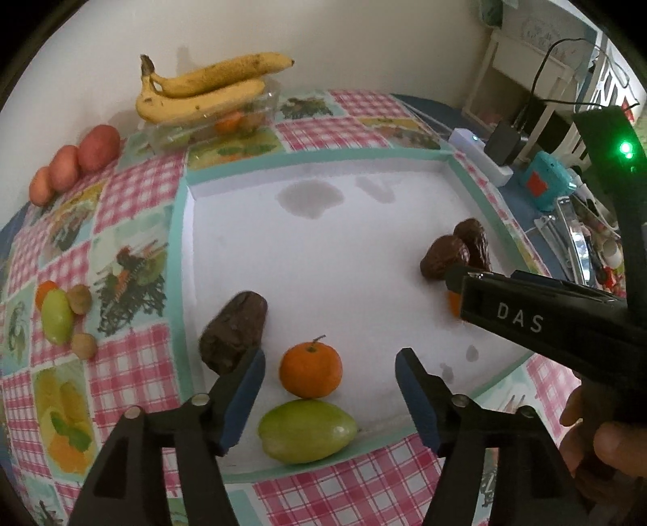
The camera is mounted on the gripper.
What is the depth value of the green fruit at column 307, row 431? Use a full sentence.
Relative to the camera, the green fruit at column 307, row 431 sits at a depth of 4.4 in.

How far do you reckon the green fruit at column 307, row 431 is from the small orange at column 310, row 368? Use a full sentence.
The green fruit at column 307, row 431 and the small orange at column 310, row 368 are 1.4 in apart.

I'm checking: the spot at column 503, row 435 further than 5 in from the camera? Yes or no?
No

I need to know: is the small orange at column 310, row 368 over 10 in from the camera? Yes or no?
No

For the spot at column 333, row 71 and the dark avocado at column 233, row 331, how much farther from the camera is the first? Use a full sentence.
Along the optical axis, the spot at column 333, row 71 is offset behind the dark avocado at column 233, row 331 by 8.1 in.

Tell me the distance from the viewpoint to the spot at column 272, row 439. Use a full sentence.
The spot at column 272, row 439 sits 4.3 in from the camera.

Estimate how far from the lens the spot at column 150, row 340 is. Use a full sentence.
The estimated depth of the spot at column 150, row 340 from the camera is 6.0 in.

What distance is the spot at column 293, row 421 from the camera at? Use a full sentence.
Seen from the camera, the spot at column 293, row 421 lies at a depth of 4.5 in.

